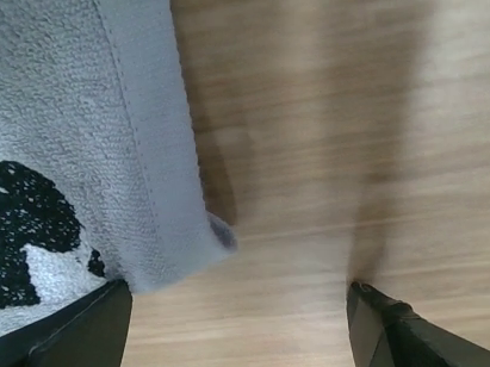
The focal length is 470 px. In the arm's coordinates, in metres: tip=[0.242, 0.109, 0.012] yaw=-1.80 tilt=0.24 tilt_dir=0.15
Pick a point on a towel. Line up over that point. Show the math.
Towel: at (30, 167)
Where the gripper would land: (237, 286)
Gap right in the picture ≈ -0.052 m
Gap up in the picture ≈ 0.046 m
Picture right, in the arm's axes = (cos(yaw), sin(yaw)) = (cos(-1.80), sin(-1.80)) = (-0.227, -0.974)
Picture up, in the arm's axes = (-sin(yaw), cos(yaw)) = (0.974, -0.227)
Move = gap right × picture right + gap up × picture up = -0.052 × (-0.227, -0.974) + 0.046 × (0.974, -0.227) = (0.057, 0.040) m
Target = tip + move = (0.242, 0.109) + (0.057, 0.040) = (0.299, 0.149) m
Length of the move = √(0.057² + 0.040²) = 0.070 m
Lined up before the move (within 0.02 m)? 0.070 ≥ 0.02, so no
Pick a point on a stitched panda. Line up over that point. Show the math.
Stitched panda: at (26, 255)
Where the gripper would land: (237, 286)
Gap right in the picture ≈ -0.061 m
Gap up in the picture ≈ 0.018 m
Picture right, in the arm's axes = (cos(yaw), sin(yaw)) = (cos(-1.80), sin(-1.80)) = (-0.227, -0.974)
Picture up, in the arm's axes = (-sin(yaw), cos(yaw)) = (0.974, -0.227)
Move = gap right × picture right + gap up × picture up = -0.061 × (-0.227, -0.974) + 0.018 × (0.974, -0.227) = (0.031, 0.055) m
Target = tip + move = (0.242, 0.109) + (0.031, 0.055) = (0.273, 0.164) m
Length of the move = √(0.031² + 0.055²) = 0.063 m
Lined up before the move (within 0.02 m)? 0.063 ≥ 0.02, so no
